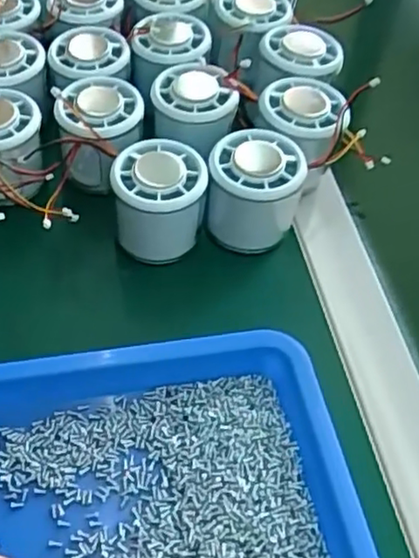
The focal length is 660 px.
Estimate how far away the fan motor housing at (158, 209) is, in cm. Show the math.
Endpoints: (158, 138), (158, 264)
Real size ~ 8.0 cm
Apparent size = 264 - 138 = 126 px
Depth = focal length * real size / apparent size = 660 * 8.0 / 126 = 41.9 cm
